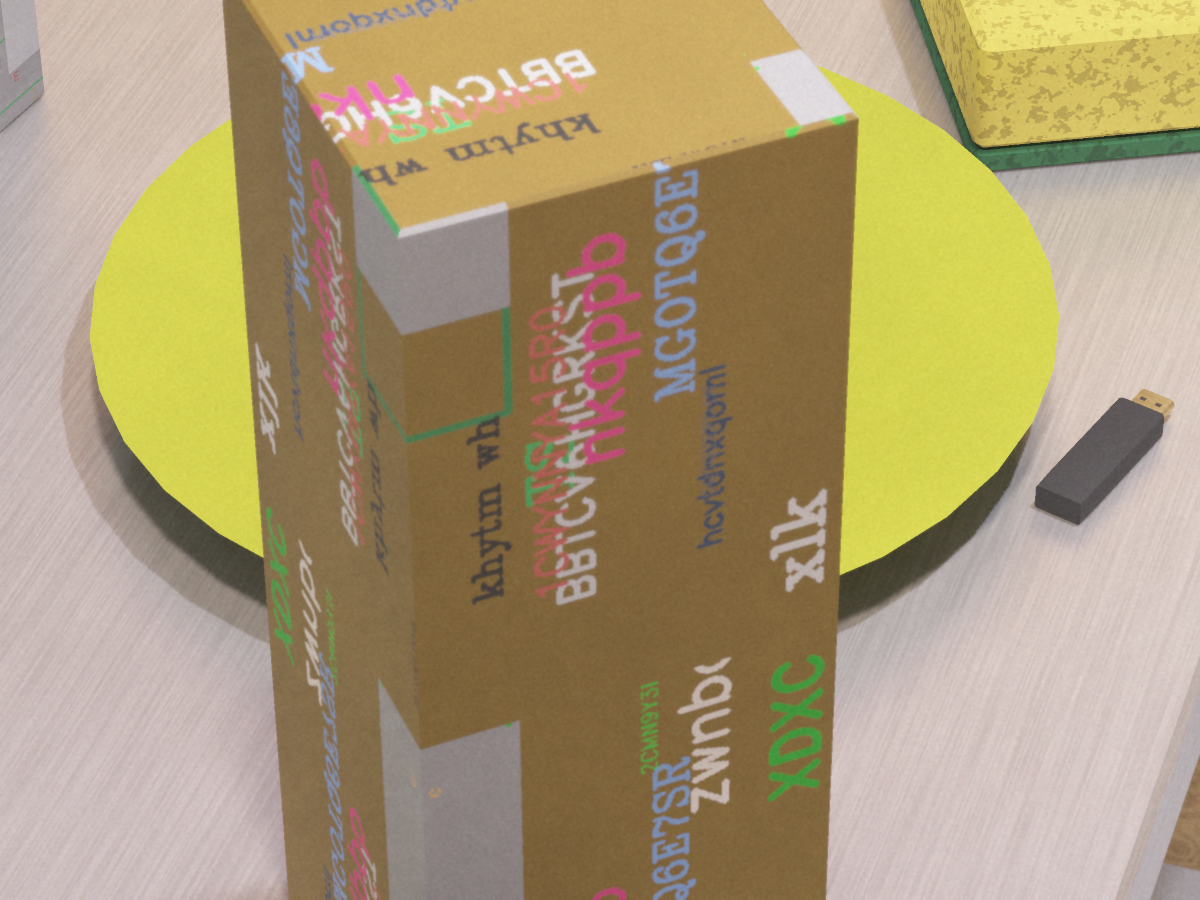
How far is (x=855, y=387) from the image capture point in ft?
2.96

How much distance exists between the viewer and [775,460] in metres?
0.66

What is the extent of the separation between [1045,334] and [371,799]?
0.24 m

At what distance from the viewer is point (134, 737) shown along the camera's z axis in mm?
828

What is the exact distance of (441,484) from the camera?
636 mm

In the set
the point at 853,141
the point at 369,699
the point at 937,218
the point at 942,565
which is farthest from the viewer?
the point at 937,218

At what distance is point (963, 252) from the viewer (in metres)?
0.92

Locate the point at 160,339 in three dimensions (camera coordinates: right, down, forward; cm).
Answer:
(-9.3, -2.3, 90.0)

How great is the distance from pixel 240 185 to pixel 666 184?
0.09 meters

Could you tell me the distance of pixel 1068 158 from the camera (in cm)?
96.8

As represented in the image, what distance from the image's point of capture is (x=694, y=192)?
2.040ft

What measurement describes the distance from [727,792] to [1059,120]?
299 mm

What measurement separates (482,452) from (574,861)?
0.306ft

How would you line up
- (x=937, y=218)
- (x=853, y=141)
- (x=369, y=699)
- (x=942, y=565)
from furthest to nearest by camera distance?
(x=937, y=218), (x=942, y=565), (x=369, y=699), (x=853, y=141)

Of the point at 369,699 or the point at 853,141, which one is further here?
the point at 369,699

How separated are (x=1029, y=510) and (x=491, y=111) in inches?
11.01

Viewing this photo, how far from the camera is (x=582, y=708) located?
678 mm

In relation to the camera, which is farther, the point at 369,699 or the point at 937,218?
the point at 937,218

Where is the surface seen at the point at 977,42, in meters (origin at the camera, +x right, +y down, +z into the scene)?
(0.084, -0.091, 0.948)

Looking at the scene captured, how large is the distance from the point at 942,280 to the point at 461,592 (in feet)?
0.95

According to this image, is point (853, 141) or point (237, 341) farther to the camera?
point (237, 341)

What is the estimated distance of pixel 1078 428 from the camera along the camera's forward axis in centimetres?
89.8

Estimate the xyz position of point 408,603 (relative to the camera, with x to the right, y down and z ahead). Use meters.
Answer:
(-0.029, 0.023, 0.652)
